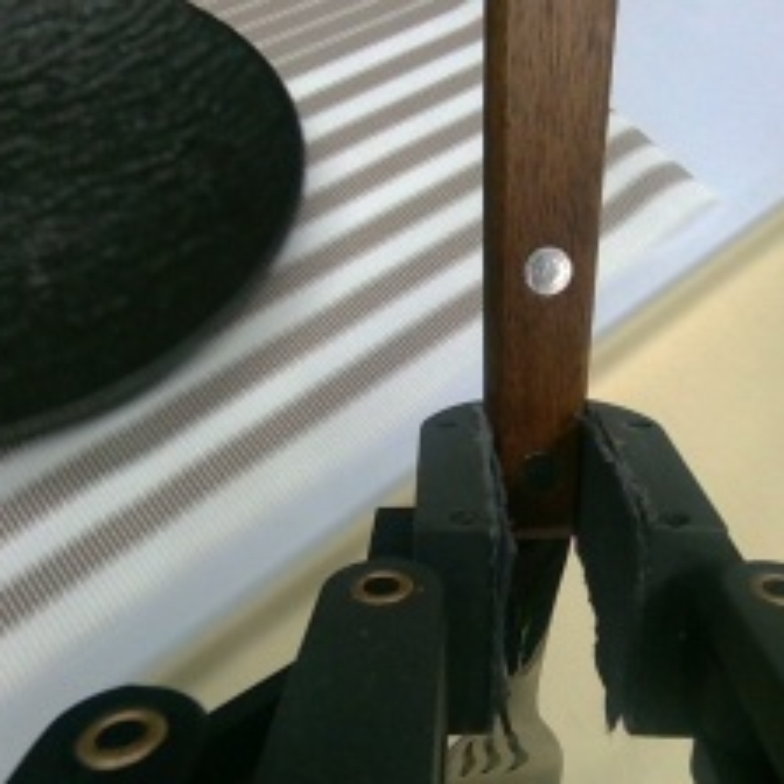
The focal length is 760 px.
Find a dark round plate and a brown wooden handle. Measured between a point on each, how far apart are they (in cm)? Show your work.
Dark round plate: pixel (19, 162), depth ~ 25.7 cm
Brown wooden handle: pixel (547, 36), depth ~ 8.3 cm
Offset in the image plane ~ 16.8 cm
Depth offset = 25.7 - 8.3 = 17.4 cm
Total distance = sqrt(offset in the image plane**2 + depth offset**2) = sqrt(16.8**2 + 17.4**2) = 24.2 cm
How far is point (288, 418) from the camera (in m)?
0.23
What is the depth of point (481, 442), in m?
0.09
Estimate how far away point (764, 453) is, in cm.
24.3
